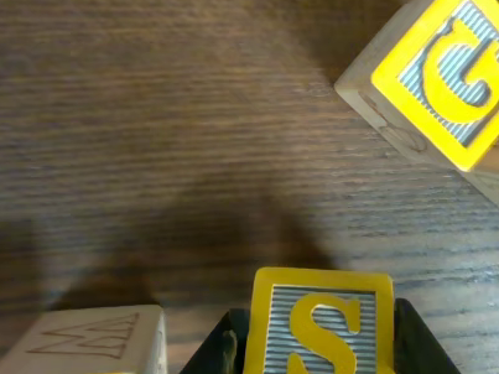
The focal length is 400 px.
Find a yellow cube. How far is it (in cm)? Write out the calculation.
Pixel: (321, 337)
Endpoints: (248, 338), (393, 338)
Size in the image = 393 - 248 = 145 px
Real size: about 3.0 cm
Depth = focal length * real size / size in the image = 400 * 3.0 / 145 = 8.3 cm
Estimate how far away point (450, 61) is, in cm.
8.2
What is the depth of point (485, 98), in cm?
8.5
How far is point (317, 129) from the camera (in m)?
0.11
